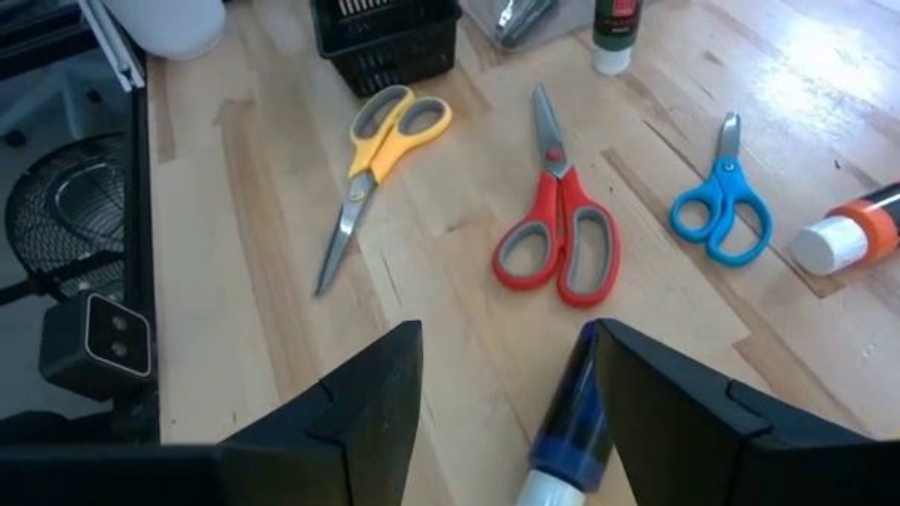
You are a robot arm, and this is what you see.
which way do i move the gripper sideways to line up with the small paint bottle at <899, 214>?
Right
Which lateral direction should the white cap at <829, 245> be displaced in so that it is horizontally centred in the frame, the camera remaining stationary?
Left
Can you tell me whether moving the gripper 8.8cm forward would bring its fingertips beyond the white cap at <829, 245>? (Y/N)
N
